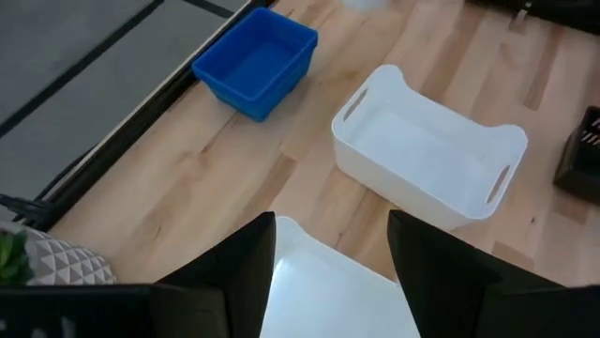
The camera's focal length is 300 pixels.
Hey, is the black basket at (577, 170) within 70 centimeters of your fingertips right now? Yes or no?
Yes.
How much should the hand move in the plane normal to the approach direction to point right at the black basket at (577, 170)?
31.4 centimeters to the right; 6.4 centimeters down.
